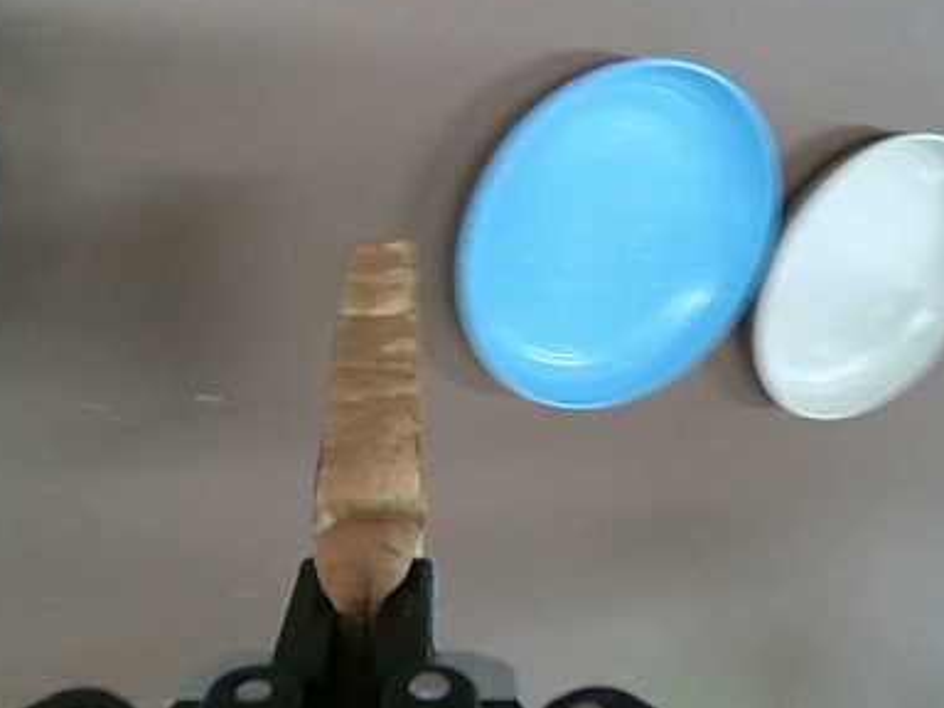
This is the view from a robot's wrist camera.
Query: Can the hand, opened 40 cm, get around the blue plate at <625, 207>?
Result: Yep
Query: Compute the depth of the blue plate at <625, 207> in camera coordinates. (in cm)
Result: About 51.3 cm
